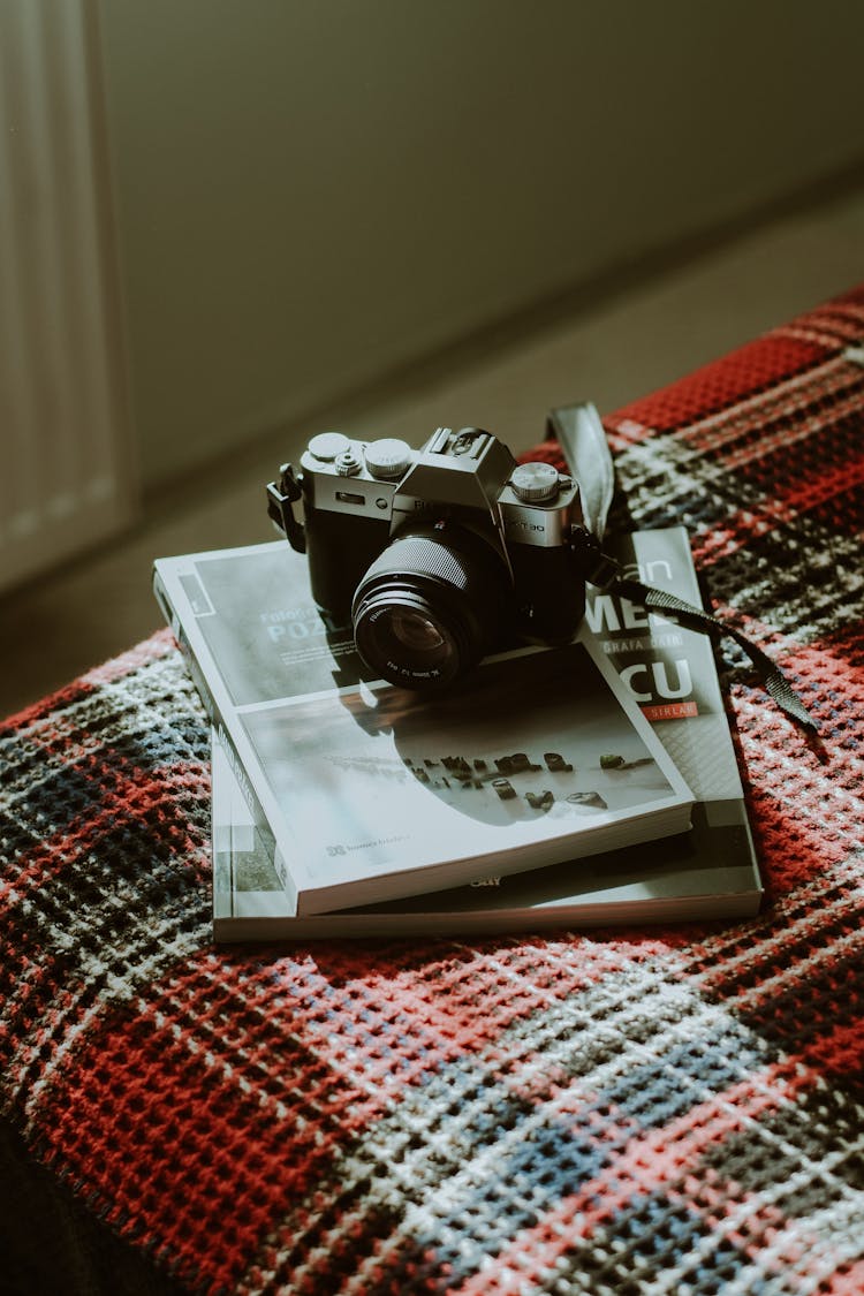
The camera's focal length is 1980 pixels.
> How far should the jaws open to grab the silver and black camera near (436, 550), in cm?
The silver and black camera near (436, 550): about 10.6 cm.
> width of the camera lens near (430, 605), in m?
I'd say 0.067 m.
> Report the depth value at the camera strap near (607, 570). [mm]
Close to 818 mm.
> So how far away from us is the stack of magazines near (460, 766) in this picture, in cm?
Its depth is about 76.1 cm.
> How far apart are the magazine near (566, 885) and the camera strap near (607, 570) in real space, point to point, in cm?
approx 14.8 cm
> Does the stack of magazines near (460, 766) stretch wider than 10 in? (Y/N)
N.
